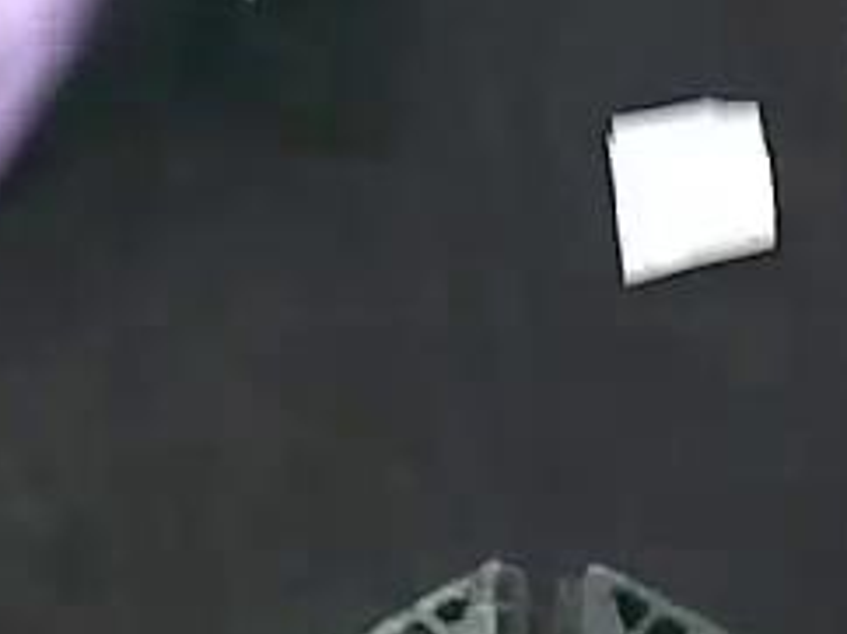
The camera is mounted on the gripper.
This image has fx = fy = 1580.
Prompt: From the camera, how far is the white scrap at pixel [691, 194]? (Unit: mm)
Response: Approximately 220 mm.

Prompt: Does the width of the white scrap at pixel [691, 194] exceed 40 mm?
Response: Nope.

